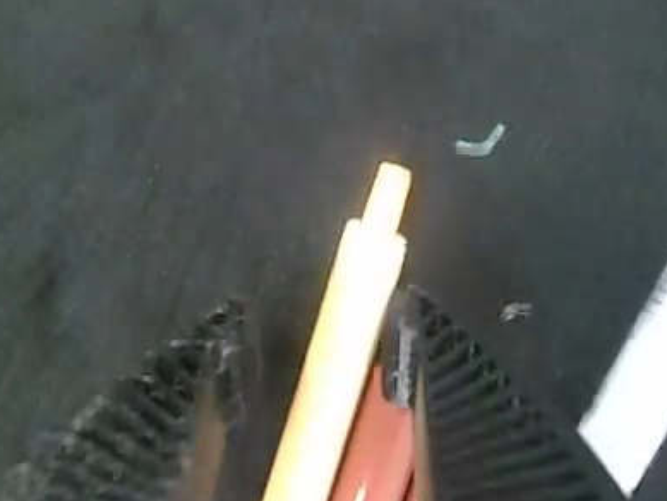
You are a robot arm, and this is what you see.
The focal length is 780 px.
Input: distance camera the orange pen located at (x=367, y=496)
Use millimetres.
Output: 128
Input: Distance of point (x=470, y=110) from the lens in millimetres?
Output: 133
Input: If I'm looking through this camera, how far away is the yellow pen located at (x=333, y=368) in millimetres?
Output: 126
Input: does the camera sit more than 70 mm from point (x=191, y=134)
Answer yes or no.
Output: Yes.
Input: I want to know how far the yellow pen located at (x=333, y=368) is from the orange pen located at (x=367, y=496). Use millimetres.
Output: 22
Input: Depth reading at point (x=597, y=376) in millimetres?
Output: 143
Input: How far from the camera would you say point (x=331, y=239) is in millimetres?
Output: 135
